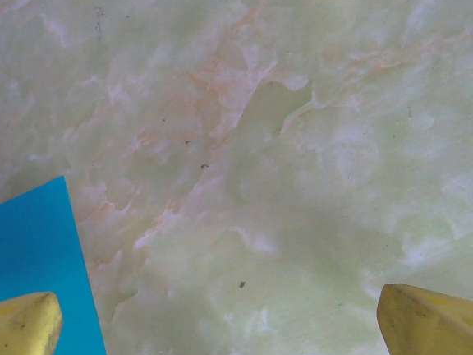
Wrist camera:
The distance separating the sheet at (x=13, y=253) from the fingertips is 20.5 centimetres.
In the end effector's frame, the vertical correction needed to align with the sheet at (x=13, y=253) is 7.5 centimetres down.
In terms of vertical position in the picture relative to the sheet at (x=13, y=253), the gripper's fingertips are further down.
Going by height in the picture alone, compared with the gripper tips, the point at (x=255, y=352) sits lower.
